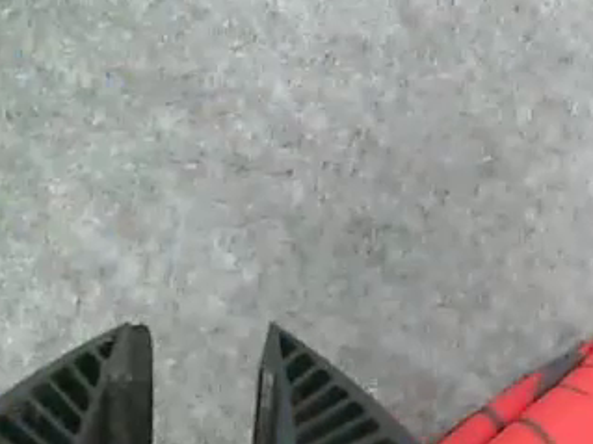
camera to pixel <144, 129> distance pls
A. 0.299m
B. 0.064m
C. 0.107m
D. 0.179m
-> A
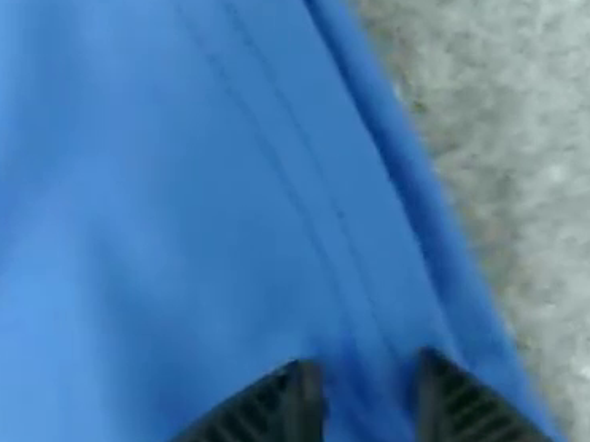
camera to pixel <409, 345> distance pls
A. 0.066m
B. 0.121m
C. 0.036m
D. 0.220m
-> B
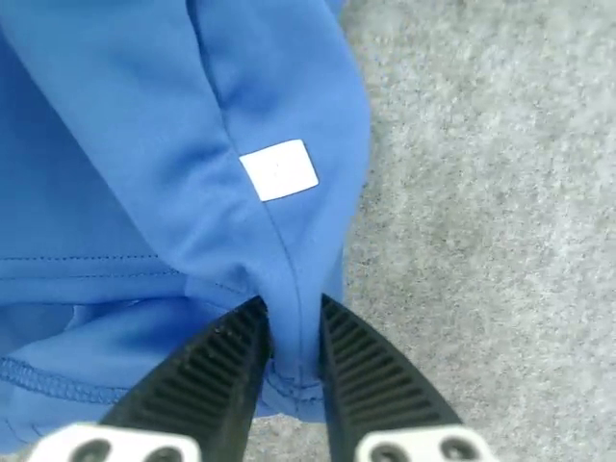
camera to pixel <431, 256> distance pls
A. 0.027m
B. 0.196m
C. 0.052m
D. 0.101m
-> B
